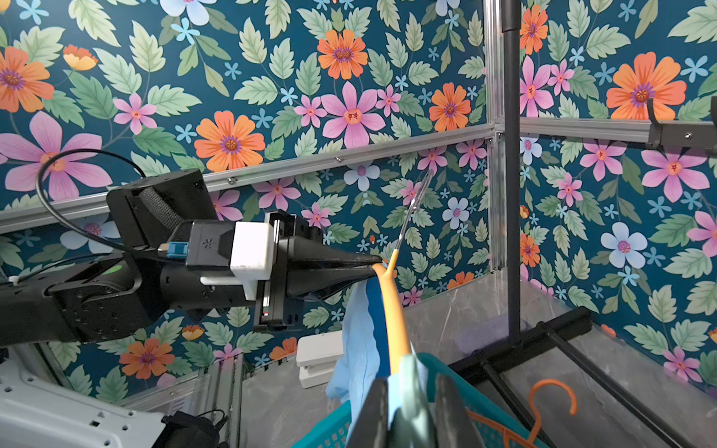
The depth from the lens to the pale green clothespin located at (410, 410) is 3.0 in.
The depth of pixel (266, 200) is 27.4 in.
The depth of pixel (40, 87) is 21.9 in.
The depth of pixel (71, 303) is 12.5 in.
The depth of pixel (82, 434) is 15.9 in.
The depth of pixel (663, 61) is 15.3 in.
